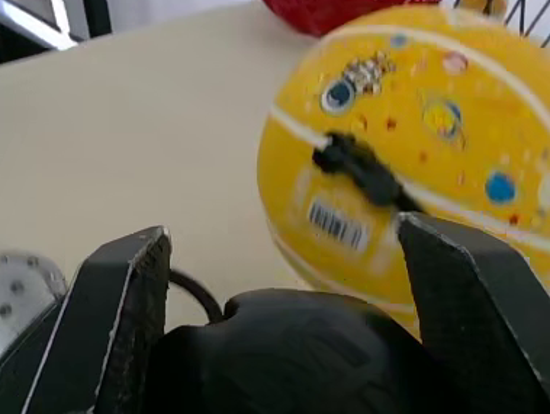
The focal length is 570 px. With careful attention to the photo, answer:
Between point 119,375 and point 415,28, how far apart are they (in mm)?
242

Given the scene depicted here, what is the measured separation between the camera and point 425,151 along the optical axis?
0.788 ft

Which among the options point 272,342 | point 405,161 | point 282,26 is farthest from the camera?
point 282,26

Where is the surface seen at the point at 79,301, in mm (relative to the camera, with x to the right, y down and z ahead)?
(-24, 11, 67)

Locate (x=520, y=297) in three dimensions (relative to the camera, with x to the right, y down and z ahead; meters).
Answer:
(0.028, 0.011, 0.069)

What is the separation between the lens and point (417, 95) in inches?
9.69

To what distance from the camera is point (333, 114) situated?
25.7 centimetres

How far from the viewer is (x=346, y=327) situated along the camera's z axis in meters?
0.08

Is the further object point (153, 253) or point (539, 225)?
point (539, 225)

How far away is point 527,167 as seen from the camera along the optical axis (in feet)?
0.80

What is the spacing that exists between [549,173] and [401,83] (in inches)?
2.83

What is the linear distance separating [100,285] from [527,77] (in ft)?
0.77

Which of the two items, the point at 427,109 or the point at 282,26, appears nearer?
the point at 427,109

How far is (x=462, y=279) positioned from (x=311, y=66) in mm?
225

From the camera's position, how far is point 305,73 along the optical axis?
0.29 m

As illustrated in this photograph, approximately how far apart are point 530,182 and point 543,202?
0.039ft

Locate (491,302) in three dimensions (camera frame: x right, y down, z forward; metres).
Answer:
(0.025, 0.011, 0.069)

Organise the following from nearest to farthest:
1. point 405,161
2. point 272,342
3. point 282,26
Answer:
point 272,342, point 405,161, point 282,26

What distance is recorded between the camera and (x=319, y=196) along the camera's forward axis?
0.26 meters

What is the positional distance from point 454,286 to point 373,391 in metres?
0.02

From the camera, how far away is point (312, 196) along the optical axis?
0.26m

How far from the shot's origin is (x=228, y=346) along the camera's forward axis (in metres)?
0.07

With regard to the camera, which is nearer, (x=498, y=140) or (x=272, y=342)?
(x=272, y=342)
